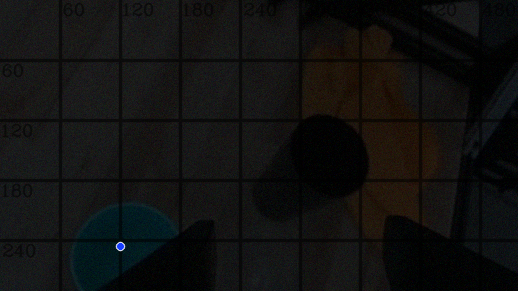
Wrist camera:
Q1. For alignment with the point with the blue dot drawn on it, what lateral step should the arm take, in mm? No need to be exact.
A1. Probably 133mm to the left.

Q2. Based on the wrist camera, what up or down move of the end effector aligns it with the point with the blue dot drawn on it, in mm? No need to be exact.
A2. A correction of 167mm down.

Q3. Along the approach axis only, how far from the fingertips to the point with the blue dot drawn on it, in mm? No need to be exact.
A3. Approximately 275mm.

